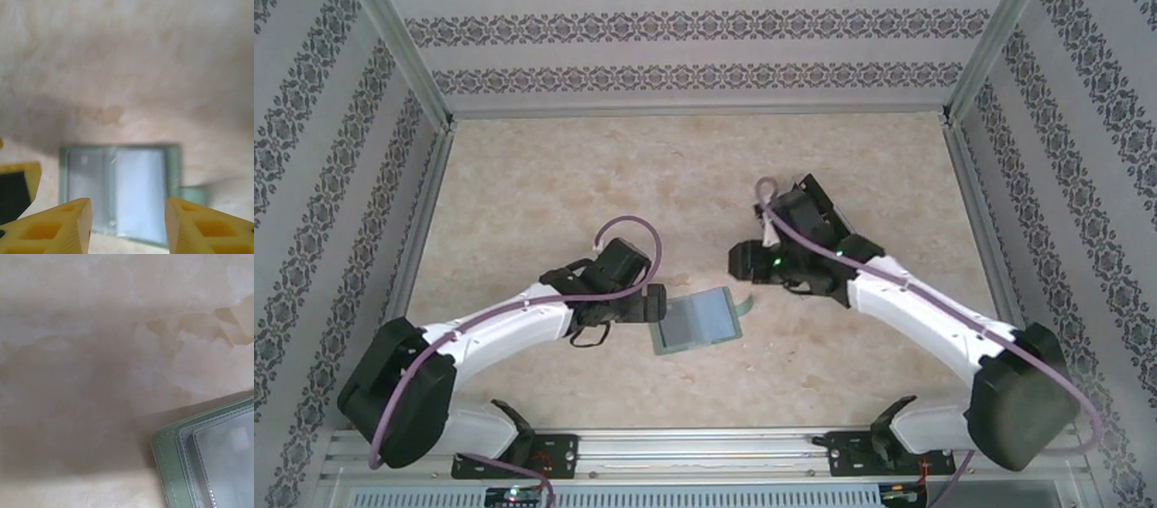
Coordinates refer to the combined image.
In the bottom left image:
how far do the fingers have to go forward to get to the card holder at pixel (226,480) 1.8 in.
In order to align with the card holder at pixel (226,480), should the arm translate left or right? Right.
